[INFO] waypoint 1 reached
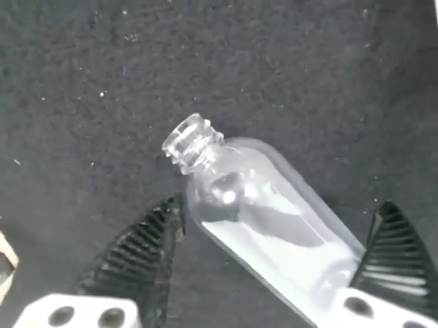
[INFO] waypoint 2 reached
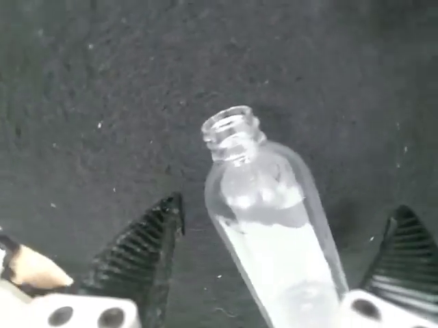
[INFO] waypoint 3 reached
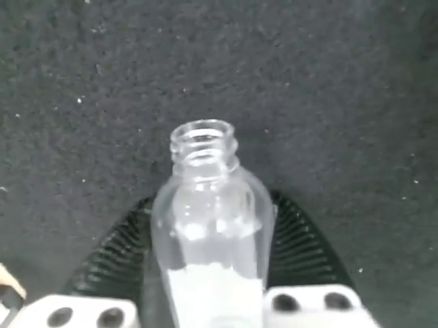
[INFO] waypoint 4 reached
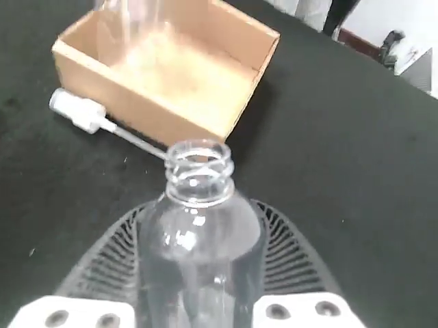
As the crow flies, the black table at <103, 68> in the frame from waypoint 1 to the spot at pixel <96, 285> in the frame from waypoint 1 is 8.0 cm.
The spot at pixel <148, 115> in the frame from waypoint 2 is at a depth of 12.9 cm.
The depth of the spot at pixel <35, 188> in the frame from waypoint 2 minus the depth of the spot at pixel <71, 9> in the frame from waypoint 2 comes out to 3.8 cm.
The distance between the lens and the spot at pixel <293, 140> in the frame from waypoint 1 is 13.2 cm.
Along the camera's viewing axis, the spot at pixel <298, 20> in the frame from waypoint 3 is 9.6 cm out.
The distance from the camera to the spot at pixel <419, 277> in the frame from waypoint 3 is 13.9 cm.
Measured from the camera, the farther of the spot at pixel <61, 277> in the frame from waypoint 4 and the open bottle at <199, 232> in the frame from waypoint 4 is the spot at pixel <61, 277> in the frame from waypoint 4.
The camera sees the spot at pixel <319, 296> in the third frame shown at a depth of 7.7 cm.
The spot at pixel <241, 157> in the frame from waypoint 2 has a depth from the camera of 12.1 cm.
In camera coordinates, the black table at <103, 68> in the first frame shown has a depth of 12.1 cm.
